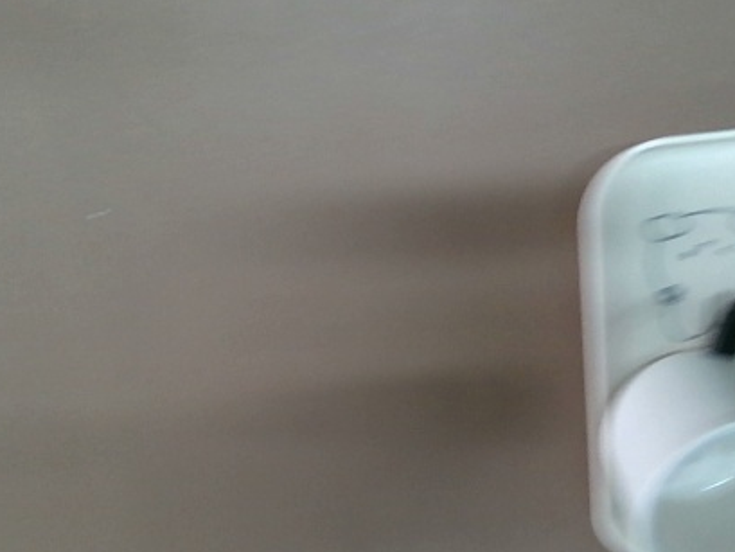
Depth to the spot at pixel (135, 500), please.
379 mm
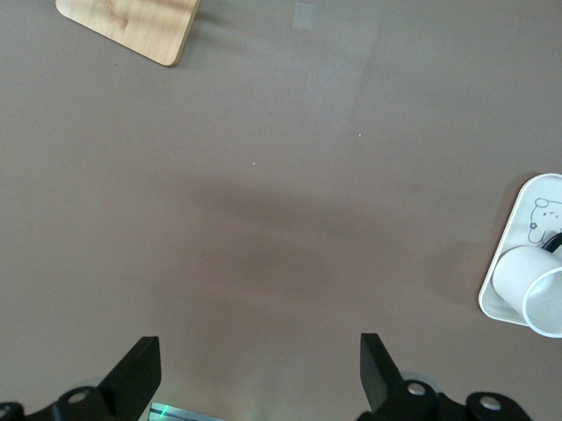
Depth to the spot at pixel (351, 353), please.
530 mm
